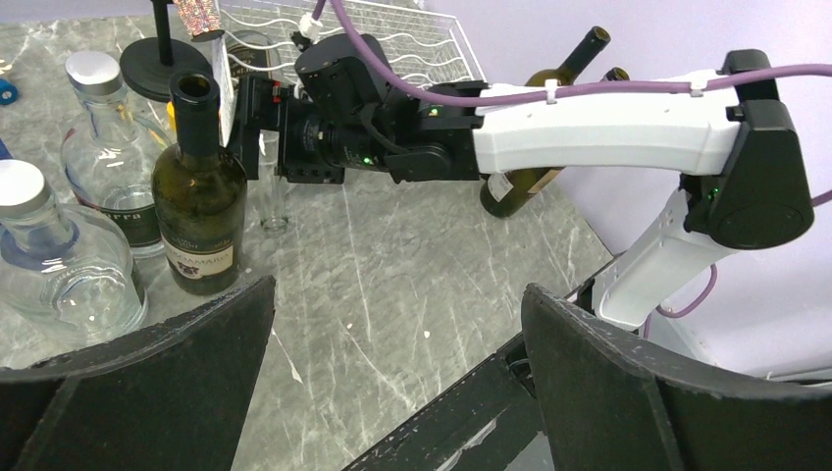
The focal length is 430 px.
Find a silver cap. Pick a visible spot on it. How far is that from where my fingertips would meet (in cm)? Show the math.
Where the fingertips would meet: at (397, 288), depth ≈ 14.9 cm
Silver cap: at (93, 71), depth ≈ 30.3 cm
Ahead = object depth - fingertip depth = 30.3 - 14.9 = 15.4 cm
Right of the fingertips ≈ -22.7 cm
Down from the fingertips ≈ -13.9 cm
Straight-line distance = sqrt(ahead^2 + right^2 + down^2) = sqrt(15.4^2 + (-22.7)^2 + (-13.9)^2) = 30.8 cm
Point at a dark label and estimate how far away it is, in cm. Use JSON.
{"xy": [136, 221], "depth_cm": 41.0}
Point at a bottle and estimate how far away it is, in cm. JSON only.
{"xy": [200, 188], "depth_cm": 33.3}
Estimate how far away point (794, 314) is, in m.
0.643
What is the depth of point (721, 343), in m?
0.742
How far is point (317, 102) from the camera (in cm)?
34.8
